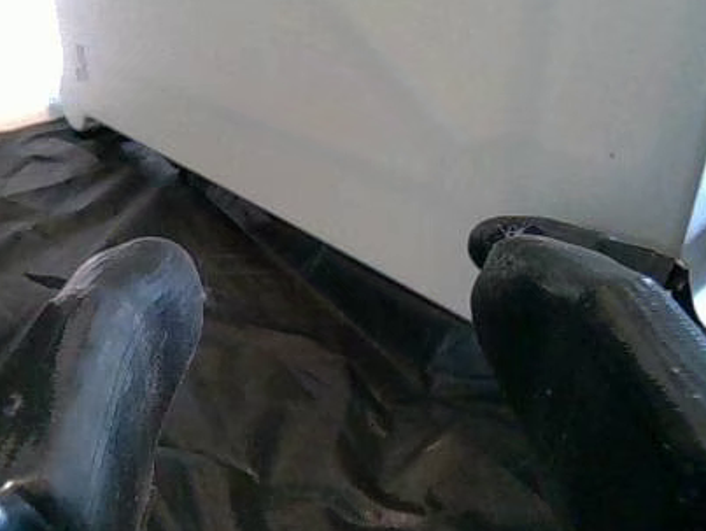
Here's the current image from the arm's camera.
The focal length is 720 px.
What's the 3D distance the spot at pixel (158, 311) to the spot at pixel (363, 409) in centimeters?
21.0
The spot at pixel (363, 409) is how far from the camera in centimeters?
28.4
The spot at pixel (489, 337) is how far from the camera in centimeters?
10.2
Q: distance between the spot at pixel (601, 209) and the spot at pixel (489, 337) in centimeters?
15.3
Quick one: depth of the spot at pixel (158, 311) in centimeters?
8.3
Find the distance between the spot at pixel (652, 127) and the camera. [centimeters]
21.7
